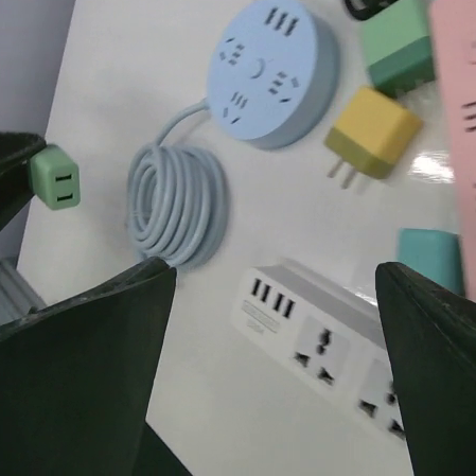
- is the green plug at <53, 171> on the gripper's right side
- no
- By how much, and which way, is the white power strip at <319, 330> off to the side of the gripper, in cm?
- It comes to 2.6 cm to the right.
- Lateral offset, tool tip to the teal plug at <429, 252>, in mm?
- 77 mm to the right, roughly.
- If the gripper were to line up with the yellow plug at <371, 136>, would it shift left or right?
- Right, no doubt.
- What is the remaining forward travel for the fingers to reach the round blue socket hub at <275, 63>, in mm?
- I'd say 193 mm.
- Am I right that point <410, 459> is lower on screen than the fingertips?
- Yes.
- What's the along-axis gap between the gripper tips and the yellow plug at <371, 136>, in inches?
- Looks like 4.5 in.
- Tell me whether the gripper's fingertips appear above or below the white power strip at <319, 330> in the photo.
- In the photo, the gripper's fingertips are above the white power strip at <319, 330>.
